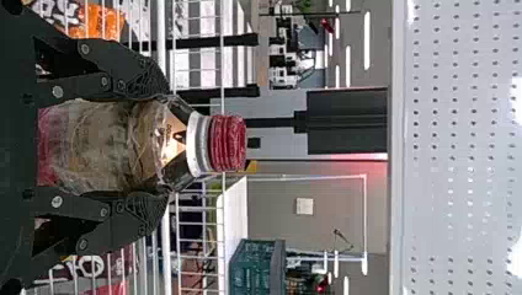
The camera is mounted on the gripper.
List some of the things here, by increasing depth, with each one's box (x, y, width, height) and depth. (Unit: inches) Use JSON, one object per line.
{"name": "white perforated metal panel", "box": [390, 0, 132, 295], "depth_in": 14.4}
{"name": "teal plastic crate", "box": [229, 240, 57, 55], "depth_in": 48.0}

